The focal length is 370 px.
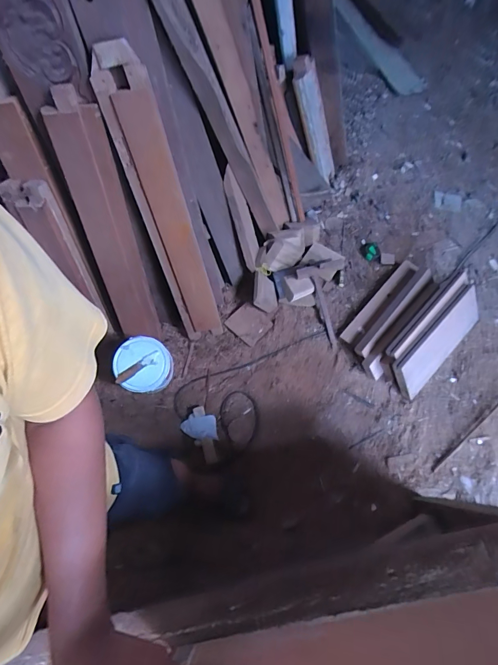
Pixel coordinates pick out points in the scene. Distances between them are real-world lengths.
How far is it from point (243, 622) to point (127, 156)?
3.533 ft

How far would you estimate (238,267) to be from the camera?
1.479 m

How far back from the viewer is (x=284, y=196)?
4.930 feet

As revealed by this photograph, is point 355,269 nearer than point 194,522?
No

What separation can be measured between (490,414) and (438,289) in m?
0.487

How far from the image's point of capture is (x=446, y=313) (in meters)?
1.359

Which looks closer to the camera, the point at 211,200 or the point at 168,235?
the point at 168,235

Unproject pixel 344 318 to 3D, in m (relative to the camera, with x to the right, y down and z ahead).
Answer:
(0.377, -0.056, 1.454)

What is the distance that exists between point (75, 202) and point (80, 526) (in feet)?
3.187

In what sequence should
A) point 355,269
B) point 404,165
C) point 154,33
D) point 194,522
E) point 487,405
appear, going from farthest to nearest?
point 404,165, point 355,269, point 487,405, point 194,522, point 154,33

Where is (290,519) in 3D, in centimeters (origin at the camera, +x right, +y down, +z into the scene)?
(13.9, 62.1, 121.9)

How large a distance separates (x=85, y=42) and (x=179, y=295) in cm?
71.6

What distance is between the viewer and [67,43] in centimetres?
85.3

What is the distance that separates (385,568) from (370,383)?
0.822 metres

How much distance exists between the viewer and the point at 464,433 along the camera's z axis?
1296mm

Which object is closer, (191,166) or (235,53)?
(235,53)

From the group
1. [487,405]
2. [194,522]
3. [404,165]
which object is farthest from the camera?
[404,165]

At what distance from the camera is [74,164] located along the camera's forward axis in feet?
3.293

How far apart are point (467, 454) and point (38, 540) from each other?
1329 millimetres

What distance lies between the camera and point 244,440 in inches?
52.65

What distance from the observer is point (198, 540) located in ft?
3.885

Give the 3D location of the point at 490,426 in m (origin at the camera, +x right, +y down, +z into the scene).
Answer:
(0.859, 0.335, 1.306)

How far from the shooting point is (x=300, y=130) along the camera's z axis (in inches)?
58.96
